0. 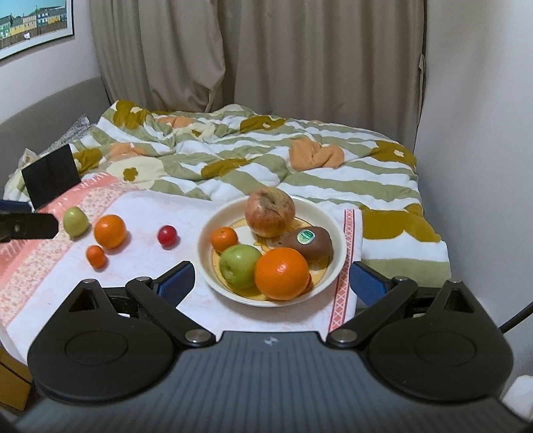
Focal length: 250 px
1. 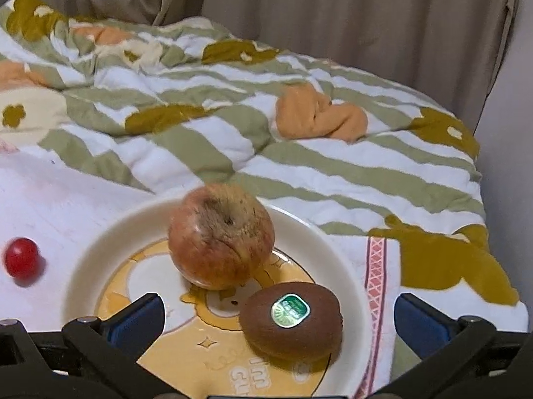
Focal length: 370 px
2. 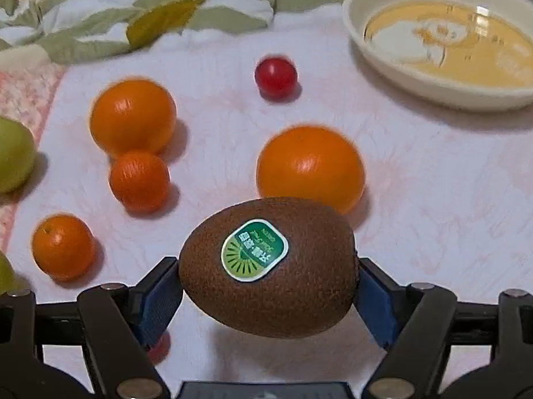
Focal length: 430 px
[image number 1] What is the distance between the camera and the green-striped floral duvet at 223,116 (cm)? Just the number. 70.7
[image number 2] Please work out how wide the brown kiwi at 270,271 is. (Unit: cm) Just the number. 5.4
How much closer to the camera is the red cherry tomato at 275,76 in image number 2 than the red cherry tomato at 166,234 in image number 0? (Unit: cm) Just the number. 4.9
